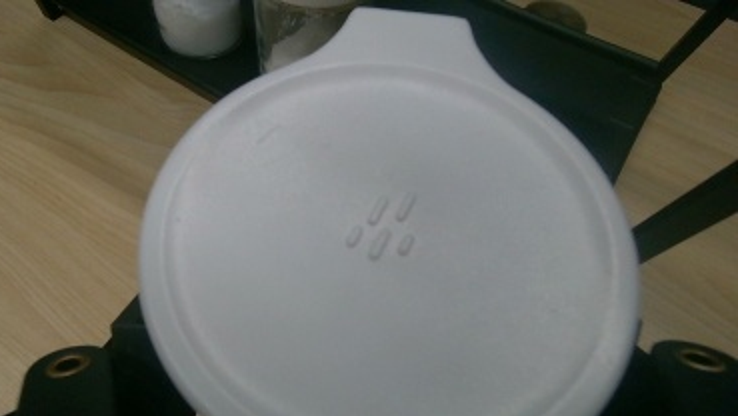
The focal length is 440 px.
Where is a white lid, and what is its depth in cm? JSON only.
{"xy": [389, 265], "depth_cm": 6.4}
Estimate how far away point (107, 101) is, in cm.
29.2
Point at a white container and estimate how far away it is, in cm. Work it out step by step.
Location: (197, 23)
Edge pixels: (161, 29), (241, 29)
Size in pixels = 241 - 161 = 80 px
Real size ~ 5.2 cm
Depth = focal length * real size / size in pixels = 440 * 5.2 / 80 = 28.6 cm
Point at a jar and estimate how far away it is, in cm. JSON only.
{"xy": [297, 25], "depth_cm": 21.8}
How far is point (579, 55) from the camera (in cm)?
30.5
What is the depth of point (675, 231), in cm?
15.1
